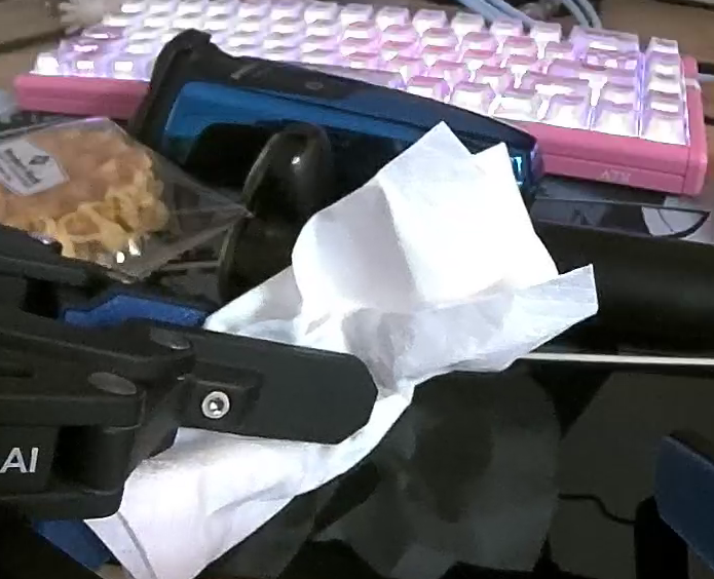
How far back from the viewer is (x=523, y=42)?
0.332 metres

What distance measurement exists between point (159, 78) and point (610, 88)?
0.177 m

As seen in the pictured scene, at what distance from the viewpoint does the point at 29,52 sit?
1.451 ft

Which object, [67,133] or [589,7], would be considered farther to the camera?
[589,7]

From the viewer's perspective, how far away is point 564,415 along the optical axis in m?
0.173

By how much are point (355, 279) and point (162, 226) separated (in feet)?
0.342

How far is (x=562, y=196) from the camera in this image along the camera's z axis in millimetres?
270

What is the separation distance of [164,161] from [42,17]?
0.324 m

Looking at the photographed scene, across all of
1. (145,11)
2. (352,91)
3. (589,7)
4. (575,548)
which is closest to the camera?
(575,548)

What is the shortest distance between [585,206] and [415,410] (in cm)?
12.7

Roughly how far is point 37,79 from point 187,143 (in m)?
0.138

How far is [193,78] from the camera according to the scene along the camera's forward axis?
0.862 ft

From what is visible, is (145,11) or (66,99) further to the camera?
(145,11)

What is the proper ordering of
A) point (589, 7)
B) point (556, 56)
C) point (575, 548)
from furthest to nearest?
point (589, 7)
point (556, 56)
point (575, 548)

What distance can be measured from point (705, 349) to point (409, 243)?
90 millimetres

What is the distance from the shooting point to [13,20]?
0.493 m

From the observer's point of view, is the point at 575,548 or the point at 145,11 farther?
the point at 145,11

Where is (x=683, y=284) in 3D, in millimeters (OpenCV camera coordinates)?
(83, -1, 184)

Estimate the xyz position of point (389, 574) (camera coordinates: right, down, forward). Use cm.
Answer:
(0.6, 5.5, 14.2)

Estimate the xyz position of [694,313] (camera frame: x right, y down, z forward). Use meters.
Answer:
(0.086, 0.007, 0.183)

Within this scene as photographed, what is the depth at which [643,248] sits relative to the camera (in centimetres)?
19.1

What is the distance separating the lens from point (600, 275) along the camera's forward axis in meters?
0.188

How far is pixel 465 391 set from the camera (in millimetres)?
180
